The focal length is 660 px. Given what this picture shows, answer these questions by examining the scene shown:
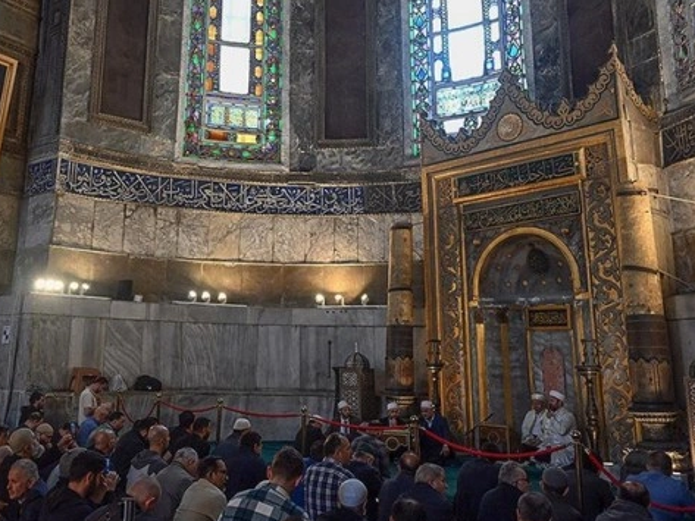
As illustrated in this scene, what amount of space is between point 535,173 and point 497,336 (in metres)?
2.25

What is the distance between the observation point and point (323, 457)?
13.9 feet

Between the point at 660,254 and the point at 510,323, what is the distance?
216 centimetres

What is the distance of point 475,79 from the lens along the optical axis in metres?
10.9

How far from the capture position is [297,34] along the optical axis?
11282mm

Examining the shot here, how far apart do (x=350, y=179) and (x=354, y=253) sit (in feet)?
4.05

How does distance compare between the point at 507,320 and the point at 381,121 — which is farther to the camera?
the point at 381,121

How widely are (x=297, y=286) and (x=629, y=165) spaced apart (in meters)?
4.97

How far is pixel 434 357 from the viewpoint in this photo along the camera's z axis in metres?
9.11

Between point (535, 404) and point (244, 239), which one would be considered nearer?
point (535, 404)

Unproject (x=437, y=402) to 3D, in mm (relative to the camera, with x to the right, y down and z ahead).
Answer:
(1176, 1896, 8951)

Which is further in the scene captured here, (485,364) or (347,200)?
(347,200)

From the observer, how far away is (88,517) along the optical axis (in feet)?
8.73

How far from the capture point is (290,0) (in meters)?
11.4

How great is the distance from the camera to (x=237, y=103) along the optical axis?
1111 cm

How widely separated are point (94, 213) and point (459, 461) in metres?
6.06

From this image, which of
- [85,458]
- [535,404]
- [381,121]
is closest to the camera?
[85,458]

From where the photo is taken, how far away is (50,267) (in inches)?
345

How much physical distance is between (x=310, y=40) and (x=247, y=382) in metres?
5.89

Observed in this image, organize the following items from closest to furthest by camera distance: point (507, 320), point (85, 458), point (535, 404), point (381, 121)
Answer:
point (85, 458)
point (535, 404)
point (507, 320)
point (381, 121)

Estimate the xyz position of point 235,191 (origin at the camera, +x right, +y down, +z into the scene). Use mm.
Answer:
(-1811, -1119, 10493)

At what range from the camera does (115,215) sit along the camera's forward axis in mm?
9501

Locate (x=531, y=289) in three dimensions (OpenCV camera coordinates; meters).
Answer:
(2.47, 0.40, 9.25)
